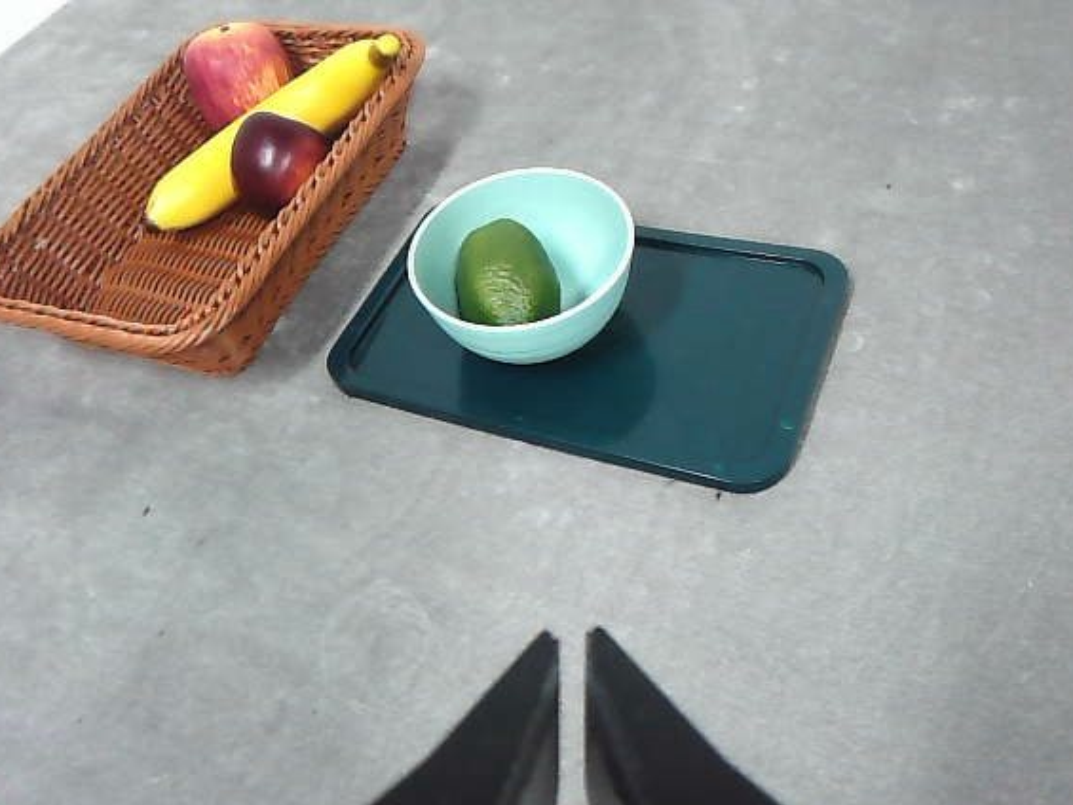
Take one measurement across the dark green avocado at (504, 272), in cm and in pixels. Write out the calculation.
Physical span: about 5.3 cm
Endpoints: (456, 272), (555, 272)
Span in pixels = 555 - 456 = 99 px
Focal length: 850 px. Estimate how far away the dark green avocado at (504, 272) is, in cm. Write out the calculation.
Depth = focal length * physical span / span in pixels = 850 * 5.3 / 99 = 45.5 cm
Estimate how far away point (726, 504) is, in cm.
41.0
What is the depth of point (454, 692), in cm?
37.6
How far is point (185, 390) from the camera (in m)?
0.509
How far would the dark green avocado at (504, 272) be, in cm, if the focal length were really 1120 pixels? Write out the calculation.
Depth = focal length * physical span / span in pixels = 1120 * 5.3 / 99 = 60.0 cm
